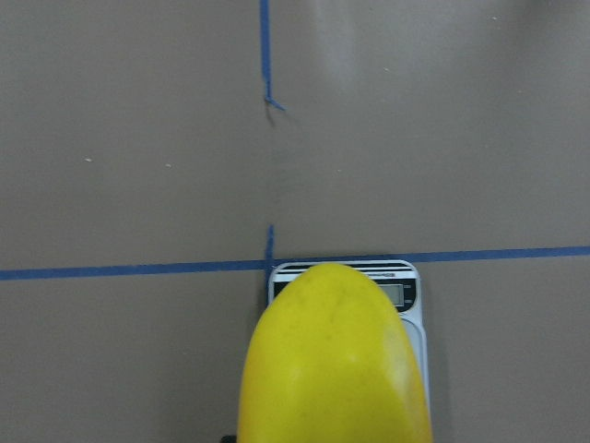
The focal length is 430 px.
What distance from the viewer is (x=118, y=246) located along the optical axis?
42.2 cm

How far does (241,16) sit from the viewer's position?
0.46 metres

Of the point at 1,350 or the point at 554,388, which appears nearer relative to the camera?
the point at 1,350

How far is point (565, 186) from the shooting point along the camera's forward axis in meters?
0.46

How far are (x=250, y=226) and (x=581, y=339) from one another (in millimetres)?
363

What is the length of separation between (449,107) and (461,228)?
5.22 inches

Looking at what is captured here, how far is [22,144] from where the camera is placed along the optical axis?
0.43 m

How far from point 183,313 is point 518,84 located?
43.5 cm

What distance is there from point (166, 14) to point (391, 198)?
1.018 ft

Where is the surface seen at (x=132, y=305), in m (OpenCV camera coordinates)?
(-0.158, 0.080, 0.416)

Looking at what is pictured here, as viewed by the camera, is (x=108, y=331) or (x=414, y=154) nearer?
(x=108, y=331)

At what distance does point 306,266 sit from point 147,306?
0.16 meters

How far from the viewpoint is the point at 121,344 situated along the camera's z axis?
1.348 feet

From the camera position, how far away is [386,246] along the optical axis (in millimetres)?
440

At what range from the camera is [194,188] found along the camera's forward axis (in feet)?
1.43

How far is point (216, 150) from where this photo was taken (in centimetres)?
44.1

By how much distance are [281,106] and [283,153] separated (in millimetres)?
51

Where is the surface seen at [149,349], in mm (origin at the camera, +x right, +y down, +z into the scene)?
(-140, 121, 412)

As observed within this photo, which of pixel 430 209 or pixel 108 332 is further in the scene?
pixel 430 209

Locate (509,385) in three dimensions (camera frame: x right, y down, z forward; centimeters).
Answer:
(21.6, 16.4, 43.1)

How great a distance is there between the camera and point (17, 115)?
432 millimetres
